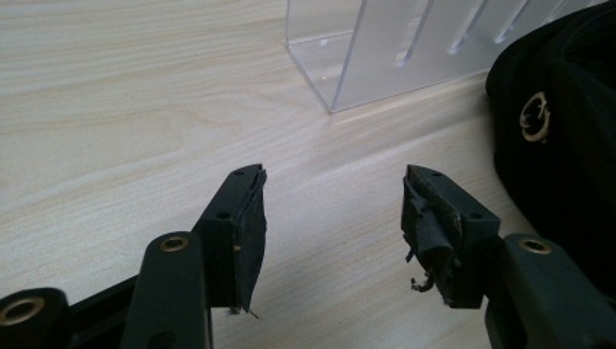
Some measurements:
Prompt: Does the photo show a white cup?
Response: no

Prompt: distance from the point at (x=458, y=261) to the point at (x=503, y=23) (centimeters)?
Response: 17.1 centimeters

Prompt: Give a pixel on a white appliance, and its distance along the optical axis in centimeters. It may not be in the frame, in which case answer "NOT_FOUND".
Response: NOT_FOUND

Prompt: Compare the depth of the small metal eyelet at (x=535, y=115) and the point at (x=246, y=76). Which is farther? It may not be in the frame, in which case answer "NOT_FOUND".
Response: the point at (x=246, y=76)

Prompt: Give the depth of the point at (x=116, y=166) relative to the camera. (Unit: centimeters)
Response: 14.8 centimeters

